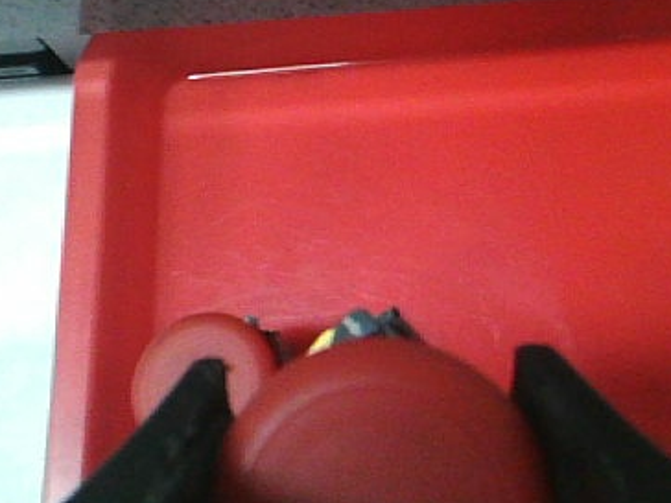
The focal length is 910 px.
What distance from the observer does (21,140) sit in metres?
0.350

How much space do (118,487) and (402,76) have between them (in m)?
0.270

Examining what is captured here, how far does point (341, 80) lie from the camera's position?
33.9 centimetres

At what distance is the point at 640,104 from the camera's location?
32.4 centimetres

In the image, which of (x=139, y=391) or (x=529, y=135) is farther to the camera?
(x=529, y=135)

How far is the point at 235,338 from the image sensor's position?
0.241 m

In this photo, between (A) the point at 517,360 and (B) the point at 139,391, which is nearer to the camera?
(A) the point at 517,360

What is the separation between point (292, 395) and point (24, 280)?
0.853 ft

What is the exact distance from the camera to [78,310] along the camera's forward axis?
0.973 ft

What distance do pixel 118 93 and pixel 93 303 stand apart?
0.077 meters

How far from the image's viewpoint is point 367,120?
0.334m

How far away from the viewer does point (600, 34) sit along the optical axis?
1.057 feet

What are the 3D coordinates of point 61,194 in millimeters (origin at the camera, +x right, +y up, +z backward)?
(-102, 22, -343)

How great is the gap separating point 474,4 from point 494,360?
12.1 cm

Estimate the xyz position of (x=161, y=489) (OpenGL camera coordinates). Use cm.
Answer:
(-1.6, -2.1, -8.4)

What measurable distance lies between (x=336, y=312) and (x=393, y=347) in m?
0.214

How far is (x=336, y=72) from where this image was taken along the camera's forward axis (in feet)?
1.115

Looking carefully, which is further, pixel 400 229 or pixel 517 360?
pixel 400 229

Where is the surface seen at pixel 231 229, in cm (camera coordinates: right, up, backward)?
(-3.8, 0.8, -33.0)

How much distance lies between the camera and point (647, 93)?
1.064 ft

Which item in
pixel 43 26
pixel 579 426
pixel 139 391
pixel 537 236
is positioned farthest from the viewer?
pixel 537 236

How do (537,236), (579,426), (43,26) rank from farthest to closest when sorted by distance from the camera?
1. (537,236)
2. (43,26)
3. (579,426)

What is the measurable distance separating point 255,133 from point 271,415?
24.9 cm
